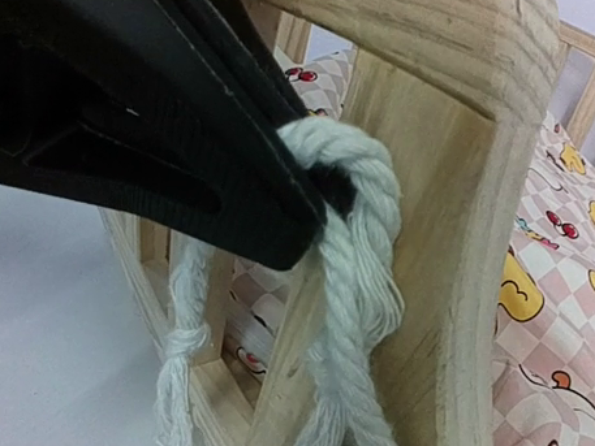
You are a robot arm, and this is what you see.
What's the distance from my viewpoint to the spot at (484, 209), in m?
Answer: 0.062m
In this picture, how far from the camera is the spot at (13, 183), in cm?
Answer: 8.5cm
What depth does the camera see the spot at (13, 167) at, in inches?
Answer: 3.2in
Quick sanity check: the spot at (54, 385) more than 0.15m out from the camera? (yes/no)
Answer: Yes
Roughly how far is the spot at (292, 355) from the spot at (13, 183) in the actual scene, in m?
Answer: 0.076m
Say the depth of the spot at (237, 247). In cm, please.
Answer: 7.6cm
